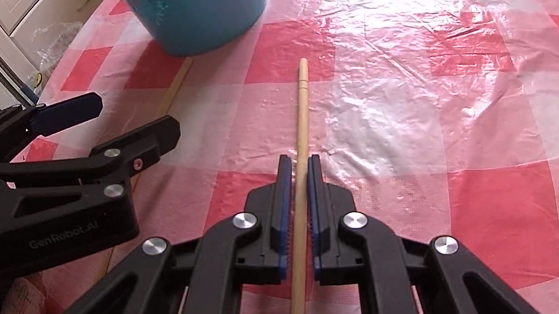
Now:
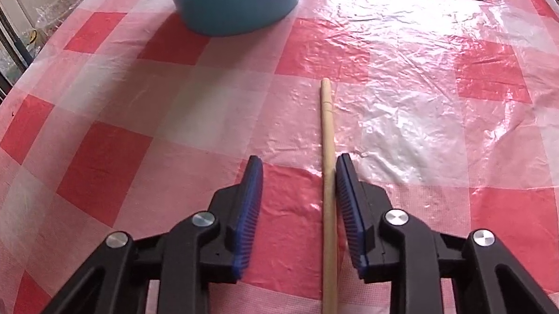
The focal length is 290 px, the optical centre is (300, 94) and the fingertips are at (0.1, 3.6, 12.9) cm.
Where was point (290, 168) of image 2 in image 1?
[261, 174]
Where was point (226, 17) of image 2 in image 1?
[195, 36]
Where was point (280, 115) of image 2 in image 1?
[251, 123]
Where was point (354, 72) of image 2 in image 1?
[320, 69]
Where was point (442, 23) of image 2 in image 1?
[412, 1]
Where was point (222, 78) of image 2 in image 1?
[198, 95]
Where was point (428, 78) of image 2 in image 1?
[398, 62]
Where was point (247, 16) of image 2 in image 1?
[215, 31]
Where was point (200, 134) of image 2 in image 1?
[181, 152]
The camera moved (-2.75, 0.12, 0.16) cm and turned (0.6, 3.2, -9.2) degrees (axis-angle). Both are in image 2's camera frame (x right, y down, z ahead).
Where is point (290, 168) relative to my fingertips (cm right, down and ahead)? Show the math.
Match in image 1: (261, 174)
Lens distortion: small
With the camera's turn undone = (261, 174) rotated by (-0.6, -3.2, 9.2) degrees = (232, 169)
Parallax in x = 232 - 290 = -58 px
Pixels from centre = 232 - 300 = -68 px
Depth = (focal length × move right - pixels from centre × move ahead) / parallax = (290 × (-2.75) - (-68) × 0.16) / (-58) = (-797.5 - (-10.88)) / (-58) = -786.62 / (-58) = 13.6 cm
Right of the camera = (x - centre x) × depth / focal length = (290 - 300) × 13.6 / 290 = -0.5 cm
Down from the camera = (y - centre y) × depth / focal length = (168 - 94) × 13.6 / 290 = 3.5 cm
From the fingertips = (right, down, depth) - fingertips = (-0.5, 3.5, 13.6) - (0.1, 3.6, 12.9) = (-0.6, -0.1, 0.7) cm
Between the fingers? maybe
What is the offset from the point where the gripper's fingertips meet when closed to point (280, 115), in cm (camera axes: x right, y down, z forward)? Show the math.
Match in image 1: (251, 123)
Lens distortion: small
With the camera's turn undone = (251, 123) rotated by (-0.6, -3.2, 9.2) degrees = (230, 117)
Parallax in x = 230 - 280 = -50 px
Pixels from centre = 230 - 300 = -70 px
Depth = (focal length × move right - pixels from centre × move ahead) / parallax = (290 × (-2.75) - (-70) × 0.16) / (-50) = (-797.5 - (-11.2)) / (-50) = -786.3 / (-50) = 15.7 cm
Right of the camera = (x - centre x) × depth / focal length = (280 - 300) × 15.7 / 290 = -1.1 cm
Down from the camera = (y - centre y) × depth / focal length = (115 - 94) × 15.7 / 290 = 1.1 cm
From the fingertips = (right, down, depth) - fingertips = (-1.1, 1.1, 15.7) - (0.1, 3.6, 12.9) = (-1.2, -2.5, 2.8) cm
Between the fingers? no
